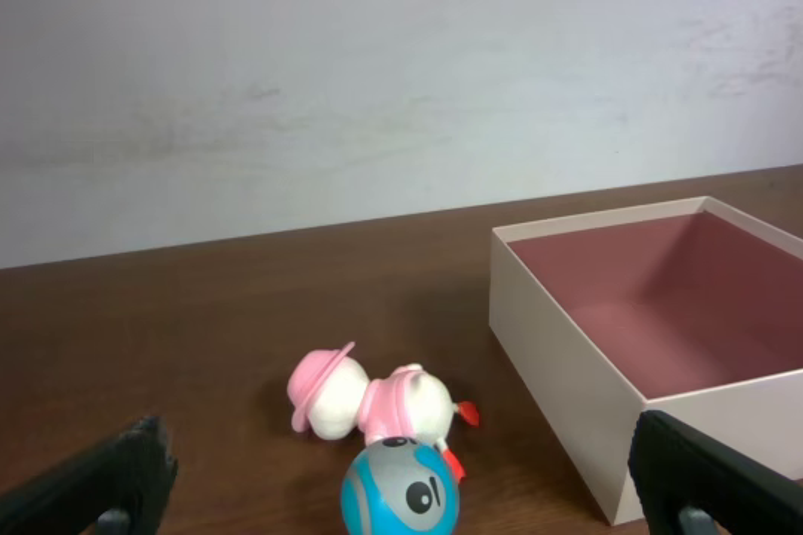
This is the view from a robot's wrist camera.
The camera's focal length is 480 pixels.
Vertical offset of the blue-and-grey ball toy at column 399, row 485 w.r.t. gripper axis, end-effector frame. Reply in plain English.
Go 0.113 m down.

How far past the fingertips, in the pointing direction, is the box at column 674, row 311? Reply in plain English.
Approx. 0.285 m.

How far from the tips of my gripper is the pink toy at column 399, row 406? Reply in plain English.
About 0.195 m.

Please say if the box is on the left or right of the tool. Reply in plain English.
From what I can see, right.

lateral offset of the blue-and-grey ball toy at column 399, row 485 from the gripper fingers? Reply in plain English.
0.003 m to the left.

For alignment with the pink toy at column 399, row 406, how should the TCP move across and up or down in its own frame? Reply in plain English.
You'd move 0.004 m to the left and 0.126 m down.

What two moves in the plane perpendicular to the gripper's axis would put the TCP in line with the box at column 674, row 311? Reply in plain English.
Aligning the claw with the box at column 674, row 311 in the gripper's frame takes 0.230 m to the right and 0.143 m down.

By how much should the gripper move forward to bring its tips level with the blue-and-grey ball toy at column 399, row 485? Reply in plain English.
Roughly 0.083 m ahead of the tips.

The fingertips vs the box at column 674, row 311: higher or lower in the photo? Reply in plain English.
The fingertips are lower in the photo.

